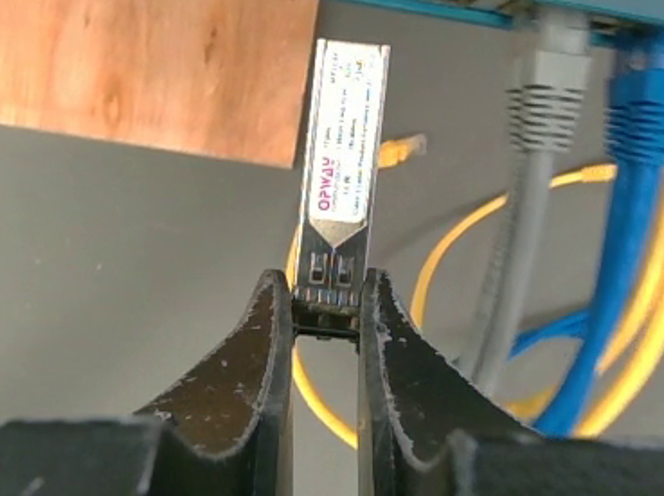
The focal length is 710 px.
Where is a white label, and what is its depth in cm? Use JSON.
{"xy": [353, 83], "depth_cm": 12.7}
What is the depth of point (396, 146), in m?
0.43
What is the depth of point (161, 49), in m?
0.41
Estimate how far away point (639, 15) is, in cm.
14.8
